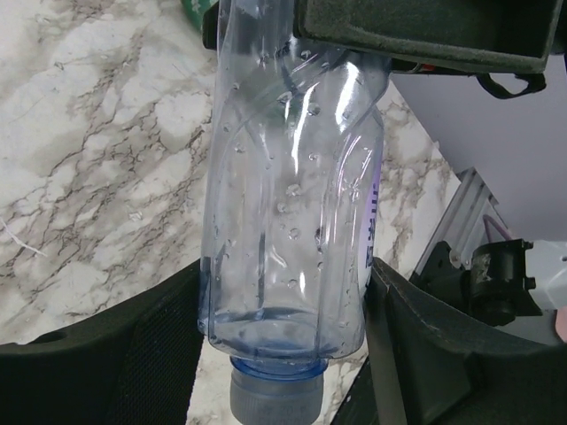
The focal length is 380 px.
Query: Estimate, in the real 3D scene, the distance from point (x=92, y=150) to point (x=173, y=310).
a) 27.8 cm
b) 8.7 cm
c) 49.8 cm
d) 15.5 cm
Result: a)
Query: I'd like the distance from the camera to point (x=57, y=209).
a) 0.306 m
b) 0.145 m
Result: a)
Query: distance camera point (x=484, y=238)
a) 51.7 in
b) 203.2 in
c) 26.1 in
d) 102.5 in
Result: c)
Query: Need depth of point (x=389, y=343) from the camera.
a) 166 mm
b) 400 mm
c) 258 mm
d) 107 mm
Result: d)
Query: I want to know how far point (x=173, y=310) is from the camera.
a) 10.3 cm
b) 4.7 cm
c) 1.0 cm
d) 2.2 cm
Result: a)
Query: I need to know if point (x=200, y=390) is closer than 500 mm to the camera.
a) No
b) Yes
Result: b)
